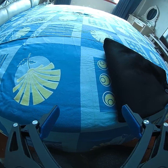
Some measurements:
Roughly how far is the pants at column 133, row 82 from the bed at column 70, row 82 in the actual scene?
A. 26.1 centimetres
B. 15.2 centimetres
B.
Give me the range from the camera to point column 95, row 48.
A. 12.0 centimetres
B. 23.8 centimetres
B.
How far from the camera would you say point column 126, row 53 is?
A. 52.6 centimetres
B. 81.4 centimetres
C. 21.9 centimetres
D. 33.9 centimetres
C.
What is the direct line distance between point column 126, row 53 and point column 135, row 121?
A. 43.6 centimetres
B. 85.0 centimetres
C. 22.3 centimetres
C.
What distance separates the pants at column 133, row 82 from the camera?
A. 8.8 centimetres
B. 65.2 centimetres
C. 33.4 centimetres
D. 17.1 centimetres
D.
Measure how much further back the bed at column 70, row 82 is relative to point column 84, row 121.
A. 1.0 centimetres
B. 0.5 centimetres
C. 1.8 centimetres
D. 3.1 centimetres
D.
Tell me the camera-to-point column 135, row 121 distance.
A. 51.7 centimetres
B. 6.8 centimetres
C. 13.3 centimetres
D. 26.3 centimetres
B.
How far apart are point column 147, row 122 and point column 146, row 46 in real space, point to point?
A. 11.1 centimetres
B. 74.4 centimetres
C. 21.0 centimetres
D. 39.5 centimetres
B.
